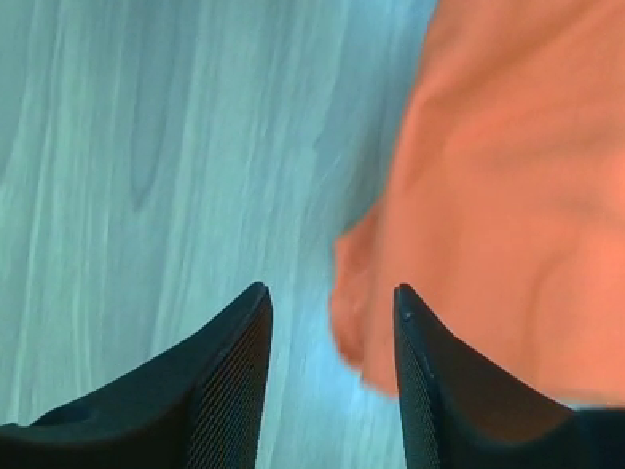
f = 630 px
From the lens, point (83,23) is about 249 millimetres away.
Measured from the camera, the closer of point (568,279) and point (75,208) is point (568,279).
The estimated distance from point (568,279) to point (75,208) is 196 millimetres.
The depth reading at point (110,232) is 258 millimetres.
